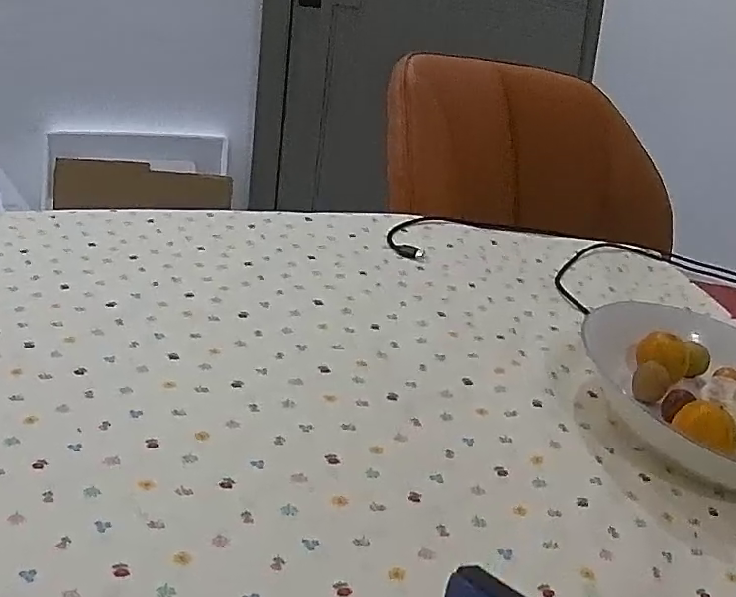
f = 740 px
Which object has the greater depth, the surface at (130,73) or the surface at (29,232)?
=> surface at (130,73)
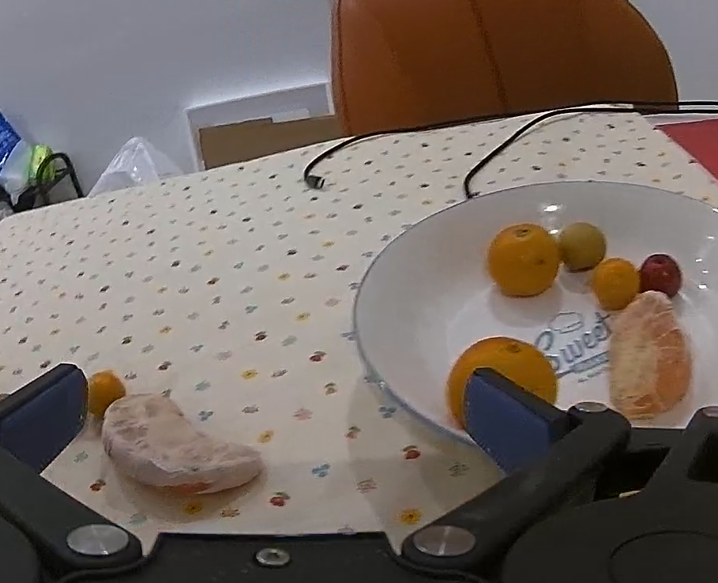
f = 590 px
Which object has the greater depth, the surface at (604,191) or the surface at (3,30)?
=> surface at (3,30)
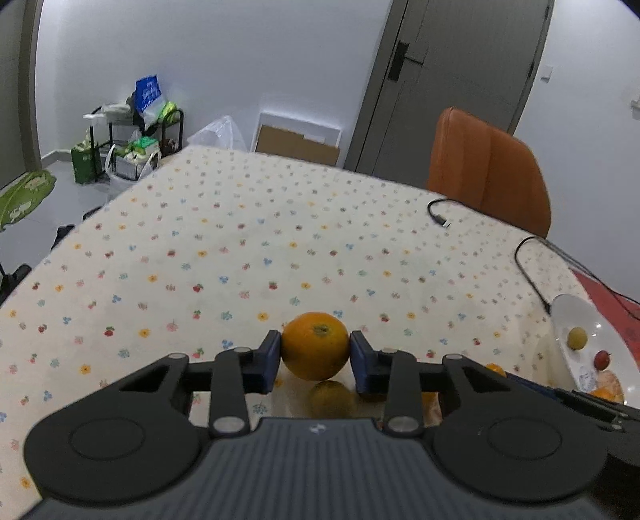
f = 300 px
Which object has the greater depth, the surface at (151,83) or the surface at (127,279)?
=> surface at (151,83)
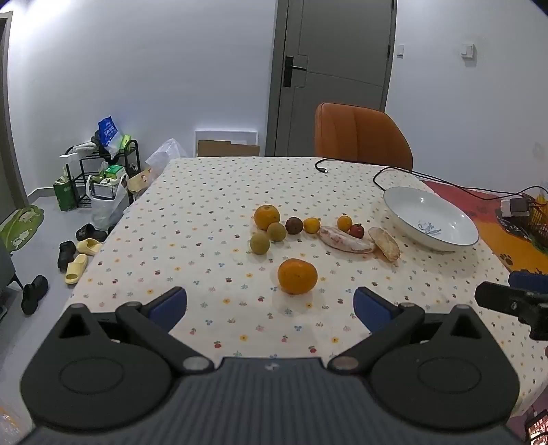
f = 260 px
Which object has the greater depth, the surface at (208,282) or the surface at (312,159)?
=> surface at (312,159)
